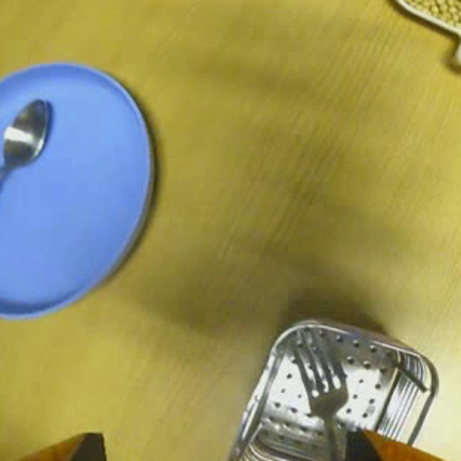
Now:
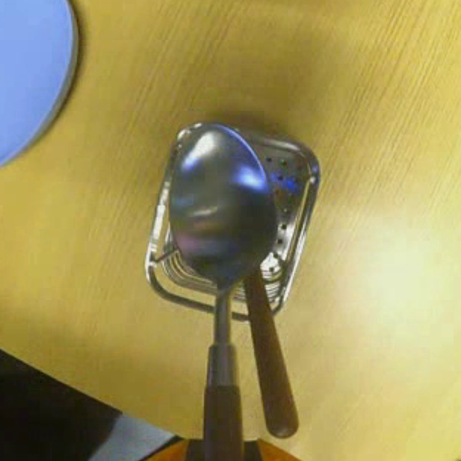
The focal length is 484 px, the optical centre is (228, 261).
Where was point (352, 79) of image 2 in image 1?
[453, 249]
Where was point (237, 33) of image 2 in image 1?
[332, 187]
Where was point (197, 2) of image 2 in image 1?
[289, 146]
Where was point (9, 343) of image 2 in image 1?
out of view
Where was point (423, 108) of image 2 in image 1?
out of view
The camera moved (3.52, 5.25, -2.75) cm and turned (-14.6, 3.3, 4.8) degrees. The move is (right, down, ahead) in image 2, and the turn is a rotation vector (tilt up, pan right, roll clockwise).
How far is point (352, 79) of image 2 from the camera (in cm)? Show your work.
Same point in image 1: (453, 249)
Lens distortion: too large to triangulate
Depth ~ 30.4 cm
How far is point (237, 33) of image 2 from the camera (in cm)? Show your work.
Same point in image 1: (332, 187)
Lens distortion: too large to triangulate
Depth ~ 30.9 cm
